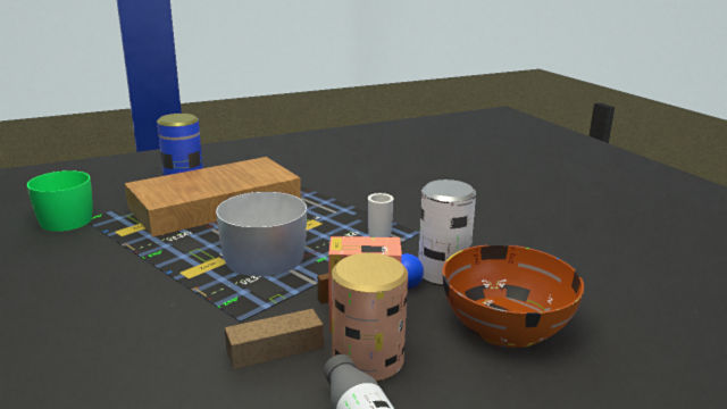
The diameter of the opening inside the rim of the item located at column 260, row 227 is 11.5 centimeters.
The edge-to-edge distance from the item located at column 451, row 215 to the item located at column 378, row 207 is 8.9 centimeters.
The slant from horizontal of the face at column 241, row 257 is 84 degrees.
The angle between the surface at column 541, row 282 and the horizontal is 63 degrees.
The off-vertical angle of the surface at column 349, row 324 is 0 degrees.
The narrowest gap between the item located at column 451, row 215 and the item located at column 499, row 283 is 2.0 centimeters.
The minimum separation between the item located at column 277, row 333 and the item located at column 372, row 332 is 1.5 centimeters.
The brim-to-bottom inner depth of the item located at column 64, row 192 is 6.2 centimeters.
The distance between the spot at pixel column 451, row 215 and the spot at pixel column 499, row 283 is 10.2 centimeters.
